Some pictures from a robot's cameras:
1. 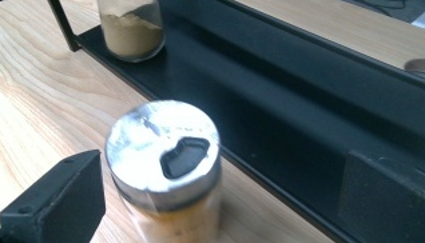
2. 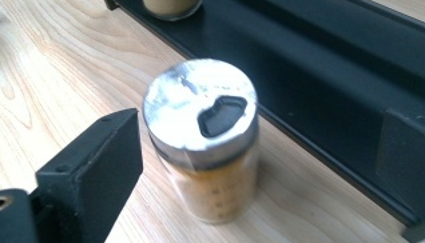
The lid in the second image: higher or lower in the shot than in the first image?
higher
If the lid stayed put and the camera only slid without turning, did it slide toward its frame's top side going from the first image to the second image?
no
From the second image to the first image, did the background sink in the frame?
yes
